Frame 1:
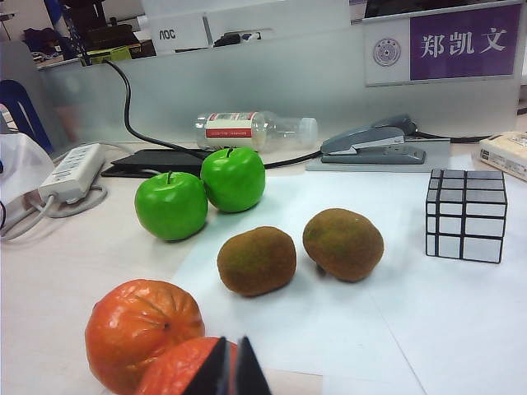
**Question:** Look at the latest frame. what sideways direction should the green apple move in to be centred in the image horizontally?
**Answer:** right

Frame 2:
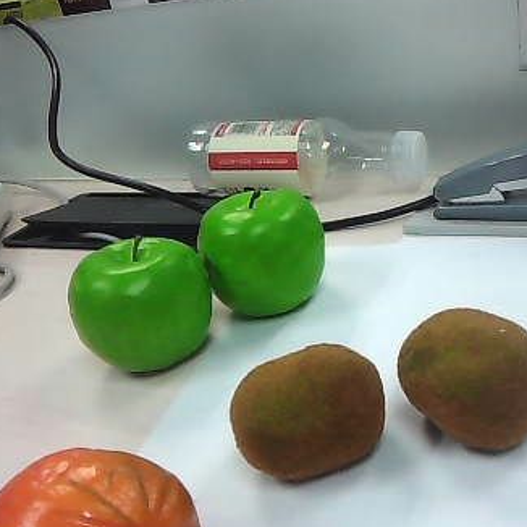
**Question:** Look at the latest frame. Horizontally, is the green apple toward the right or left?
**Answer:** left

